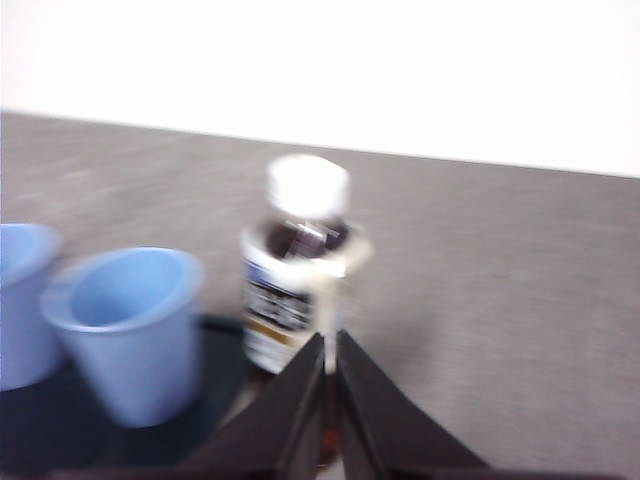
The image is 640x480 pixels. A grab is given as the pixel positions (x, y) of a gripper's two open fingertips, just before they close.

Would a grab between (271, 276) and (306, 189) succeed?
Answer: Yes

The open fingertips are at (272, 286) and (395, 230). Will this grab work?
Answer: No

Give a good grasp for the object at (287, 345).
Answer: [[217, 244], [389, 221]]

